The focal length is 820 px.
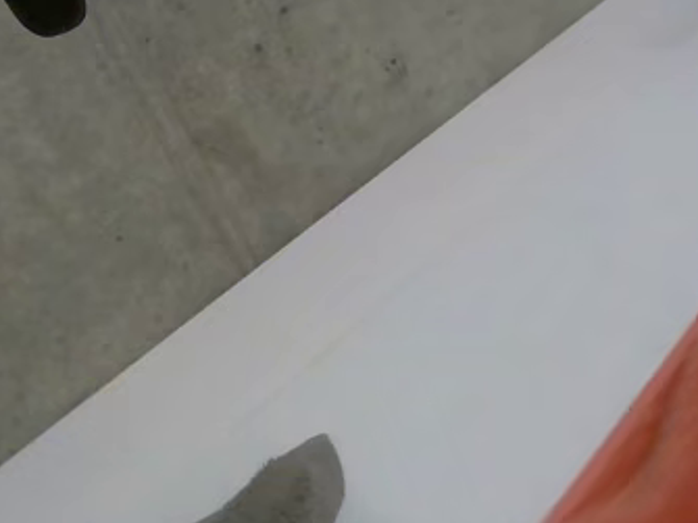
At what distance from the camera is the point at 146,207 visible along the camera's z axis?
24.97 inches

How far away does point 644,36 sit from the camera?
2.370ft

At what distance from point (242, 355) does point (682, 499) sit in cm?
33.8

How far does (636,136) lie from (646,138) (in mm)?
11

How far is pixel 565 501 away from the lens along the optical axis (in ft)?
1.107

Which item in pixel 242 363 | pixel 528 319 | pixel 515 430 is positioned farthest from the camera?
pixel 242 363

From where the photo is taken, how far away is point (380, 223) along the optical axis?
0.647m

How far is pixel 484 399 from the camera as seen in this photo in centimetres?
41.3

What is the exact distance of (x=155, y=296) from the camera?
65.1 centimetres

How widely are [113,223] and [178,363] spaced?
11.7 cm

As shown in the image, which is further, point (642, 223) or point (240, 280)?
point (240, 280)

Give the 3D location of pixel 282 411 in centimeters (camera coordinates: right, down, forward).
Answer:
(-3.9, 8.8, 48.9)

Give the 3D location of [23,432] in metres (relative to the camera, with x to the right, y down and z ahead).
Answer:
(-0.239, 0.125, 0.612)

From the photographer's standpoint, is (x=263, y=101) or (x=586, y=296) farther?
(x=263, y=101)

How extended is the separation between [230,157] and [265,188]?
42 millimetres

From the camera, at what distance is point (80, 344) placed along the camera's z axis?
62.4 centimetres

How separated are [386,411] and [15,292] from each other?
0.306 meters

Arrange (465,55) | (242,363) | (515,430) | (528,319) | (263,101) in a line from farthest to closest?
(465,55)
(263,101)
(242,363)
(528,319)
(515,430)

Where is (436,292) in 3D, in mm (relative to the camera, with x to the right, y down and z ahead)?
(55, 19, 518)

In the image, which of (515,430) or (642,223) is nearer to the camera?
(515,430)

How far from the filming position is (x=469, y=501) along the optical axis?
0.362 m

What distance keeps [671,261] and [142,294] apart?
0.395 meters

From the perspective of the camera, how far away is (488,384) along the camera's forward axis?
420 millimetres
